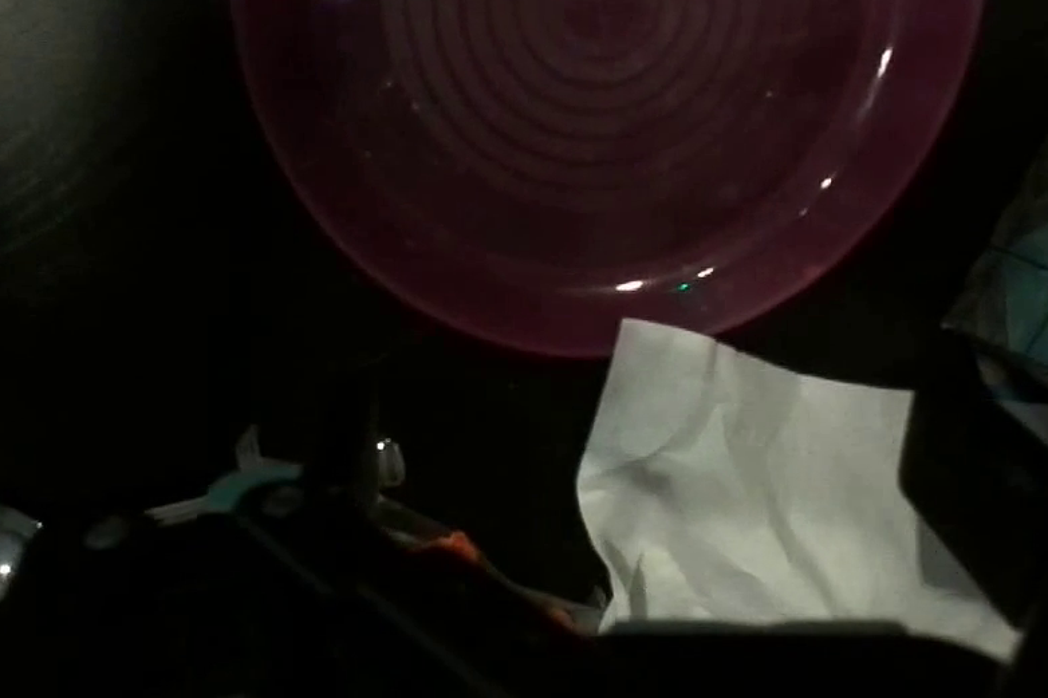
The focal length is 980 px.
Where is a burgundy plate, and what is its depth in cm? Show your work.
Pixel: (607, 27)
Endpoints: (251, 89), (957, 89)
Size in the image = 957 - 251 = 706 px
Physical size ≈ 17.6 cm
Depth = focal length * physical size / size in the image = 980 * 17.6 / 706 = 24.4 cm
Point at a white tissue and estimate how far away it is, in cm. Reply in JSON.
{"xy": [749, 516], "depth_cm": 28.3}
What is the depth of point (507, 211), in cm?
26.9
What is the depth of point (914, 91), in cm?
25.3
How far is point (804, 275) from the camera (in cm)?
25.8
